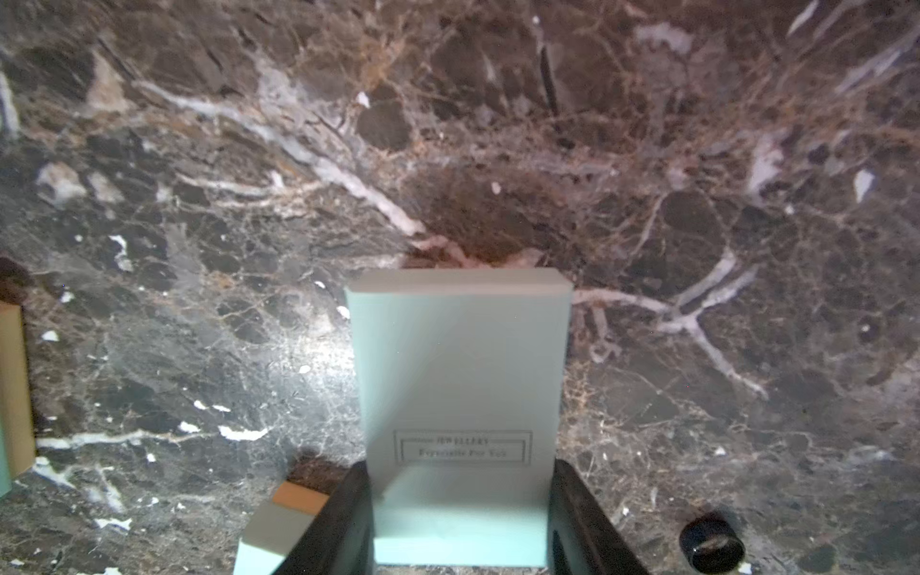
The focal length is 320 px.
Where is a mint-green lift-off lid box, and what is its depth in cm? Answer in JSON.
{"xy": [458, 336], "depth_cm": 7.5}
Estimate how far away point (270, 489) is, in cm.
14.7
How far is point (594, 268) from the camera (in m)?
0.11
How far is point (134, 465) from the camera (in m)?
0.15
